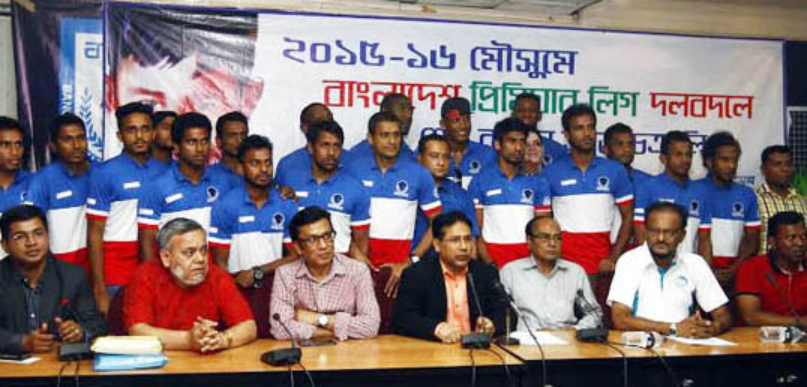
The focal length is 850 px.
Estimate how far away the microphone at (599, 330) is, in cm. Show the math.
Edge pixels: (580, 292), (578, 340)
Actual span parallel to the image plane ≈ 20.1 cm
Apparent span = √((580 − 578)² + (340 − 292)²) = 48 px
Depth = focal length × actual span / apparent span = 850 × 20.1 / 48 = 355.9 cm
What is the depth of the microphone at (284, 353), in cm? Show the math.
Edge pixels: (278, 314), (278, 366)
Actual span parallel to the image plane ≈ 18.4 cm
Apparent span = 366 − 314 = 52 px
Depth = focal length × actual span / apparent span = 850 × 18.4 / 52 = 300.8 cm
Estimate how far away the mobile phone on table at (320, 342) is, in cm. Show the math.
Edge pixels: (299, 343), (336, 340)
Actual span parallel to the image plane ≈ 15.1 cm
Apparent span = √((336 − 299)² + (343 − 340)²) = 37 px
Depth = focal length × actual span / apparent span = 850 × 15.1 / 37 = 346.9 cm
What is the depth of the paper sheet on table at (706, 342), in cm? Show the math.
Edge pixels: (670, 340), (734, 342)
Actual span parallel to the image plane ≈ 27.4 cm
Apparent span = √((734 − 670)² + (342 − 340)²) = 64 px
Depth = focal length × actual span / apparent span = 850 × 27.4 / 64 = 363.9 cm
